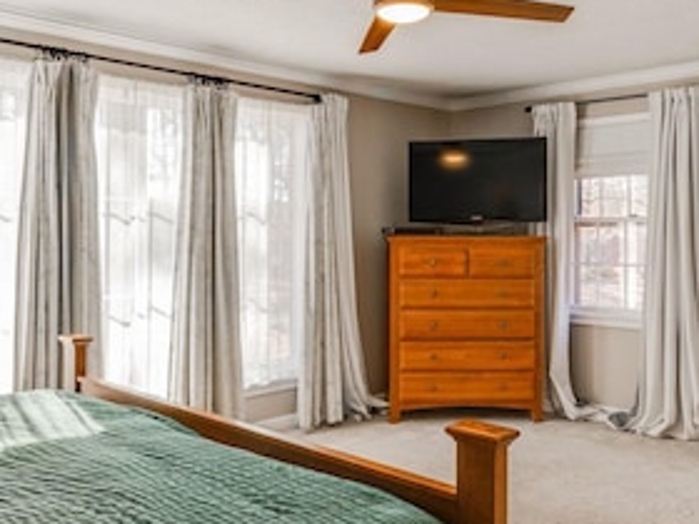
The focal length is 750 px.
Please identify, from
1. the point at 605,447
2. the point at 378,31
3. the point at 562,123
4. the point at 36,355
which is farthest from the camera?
the point at 562,123

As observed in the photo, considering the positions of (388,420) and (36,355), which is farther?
(388,420)

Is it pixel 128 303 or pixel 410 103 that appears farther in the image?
pixel 410 103

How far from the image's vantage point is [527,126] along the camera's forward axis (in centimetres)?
578

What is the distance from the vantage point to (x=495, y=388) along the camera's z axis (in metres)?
5.29

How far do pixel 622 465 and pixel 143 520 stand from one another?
135 inches

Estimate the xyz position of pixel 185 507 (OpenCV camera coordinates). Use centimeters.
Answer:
(-35, 53, 161)

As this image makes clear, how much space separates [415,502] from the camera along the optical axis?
5.60ft

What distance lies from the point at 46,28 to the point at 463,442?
10.9 feet

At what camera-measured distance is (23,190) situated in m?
3.71

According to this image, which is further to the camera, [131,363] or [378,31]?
[131,363]

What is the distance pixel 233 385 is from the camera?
4.57 m

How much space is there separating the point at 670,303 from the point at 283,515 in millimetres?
3960

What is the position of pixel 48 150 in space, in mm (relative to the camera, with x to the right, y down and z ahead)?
(-1530, -564, 3772)

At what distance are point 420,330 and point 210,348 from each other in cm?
154

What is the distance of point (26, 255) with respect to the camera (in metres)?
3.69

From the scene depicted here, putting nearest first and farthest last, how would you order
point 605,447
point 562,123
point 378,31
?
point 378,31
point 605,447
point 562,123

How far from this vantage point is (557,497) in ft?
12.3

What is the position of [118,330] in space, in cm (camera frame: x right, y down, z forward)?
(-130, 39, 420)

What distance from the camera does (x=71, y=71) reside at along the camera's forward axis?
3901 millimetres

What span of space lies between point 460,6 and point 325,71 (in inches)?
101

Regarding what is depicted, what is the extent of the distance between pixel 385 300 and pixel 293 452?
385cm

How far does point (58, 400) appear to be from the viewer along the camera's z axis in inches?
101
